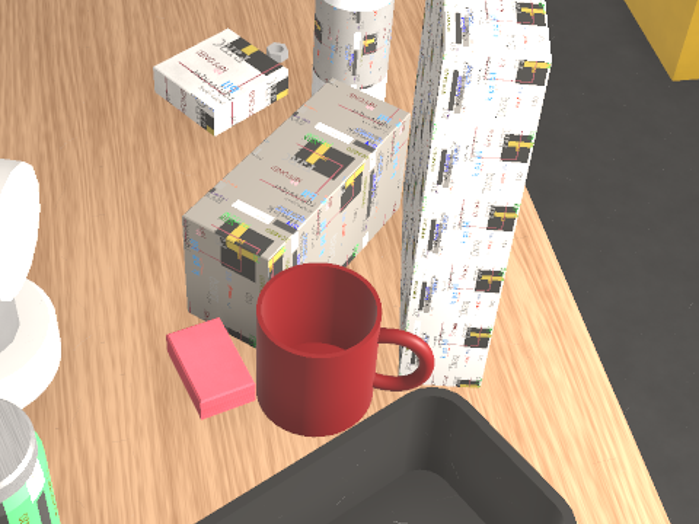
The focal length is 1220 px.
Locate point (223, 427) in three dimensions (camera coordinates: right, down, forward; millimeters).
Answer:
(-80, 105, 781)

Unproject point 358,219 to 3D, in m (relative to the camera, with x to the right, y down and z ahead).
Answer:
(0.007, -0.030, 0.858)

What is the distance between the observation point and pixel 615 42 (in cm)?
250.0

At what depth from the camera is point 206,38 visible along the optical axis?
3.448 feet

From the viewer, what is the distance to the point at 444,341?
0.777 m

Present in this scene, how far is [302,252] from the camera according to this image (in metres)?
0.794

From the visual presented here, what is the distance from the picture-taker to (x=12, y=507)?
61.2 cm

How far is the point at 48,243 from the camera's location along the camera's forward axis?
34.64 inches

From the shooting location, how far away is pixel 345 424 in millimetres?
779

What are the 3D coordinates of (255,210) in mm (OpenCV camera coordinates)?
(-60, -33, 780)

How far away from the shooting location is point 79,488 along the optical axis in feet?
2.450

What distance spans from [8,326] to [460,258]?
28.2cm

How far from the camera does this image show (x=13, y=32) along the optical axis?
3.413ft

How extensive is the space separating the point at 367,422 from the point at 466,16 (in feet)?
0.766
